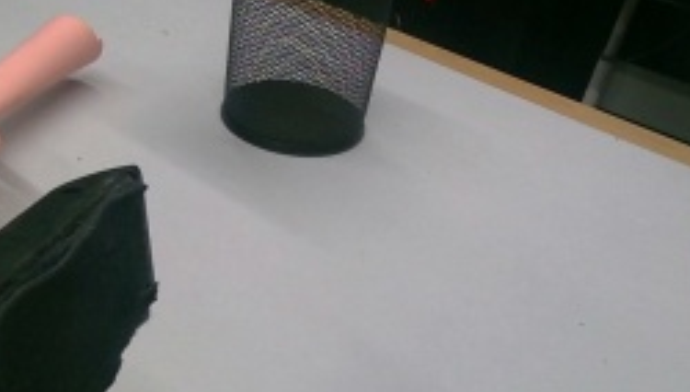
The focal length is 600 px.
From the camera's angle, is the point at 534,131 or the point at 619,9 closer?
the point at 534,131

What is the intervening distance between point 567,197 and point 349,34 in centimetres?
15.4

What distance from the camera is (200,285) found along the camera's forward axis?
0.753 ft

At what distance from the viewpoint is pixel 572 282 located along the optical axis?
26.9 centimetres

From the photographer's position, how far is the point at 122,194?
8.1 centimetres

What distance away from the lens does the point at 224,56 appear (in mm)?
409

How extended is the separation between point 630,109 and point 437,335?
1650 millimetres

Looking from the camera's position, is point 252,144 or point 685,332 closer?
point 685,332

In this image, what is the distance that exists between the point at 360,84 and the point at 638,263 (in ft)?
0.547

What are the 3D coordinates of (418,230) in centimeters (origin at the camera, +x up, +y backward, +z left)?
(-1.6, -28.2, -3.5)

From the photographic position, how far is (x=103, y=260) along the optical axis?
0.250 ft

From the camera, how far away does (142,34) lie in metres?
0.416

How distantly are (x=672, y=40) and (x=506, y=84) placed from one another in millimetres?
1363

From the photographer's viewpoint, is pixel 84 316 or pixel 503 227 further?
pixel 503 227

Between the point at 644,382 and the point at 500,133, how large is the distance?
0.197 m

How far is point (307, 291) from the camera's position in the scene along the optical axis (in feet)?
0.775

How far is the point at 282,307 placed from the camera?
0.744 ft

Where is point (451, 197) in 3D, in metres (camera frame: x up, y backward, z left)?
(0.000, -0.312, -0.056)

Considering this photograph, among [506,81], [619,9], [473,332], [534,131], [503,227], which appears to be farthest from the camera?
[619,9]

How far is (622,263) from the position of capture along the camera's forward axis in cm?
28.9

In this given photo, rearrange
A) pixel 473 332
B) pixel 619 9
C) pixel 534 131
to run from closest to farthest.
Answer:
pixel 473 332 → pixel 534 131 → pixel 619 9

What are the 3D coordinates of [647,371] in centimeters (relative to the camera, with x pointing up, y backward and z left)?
(-6.8, -23.1, -11.7)

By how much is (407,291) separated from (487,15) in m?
1.763
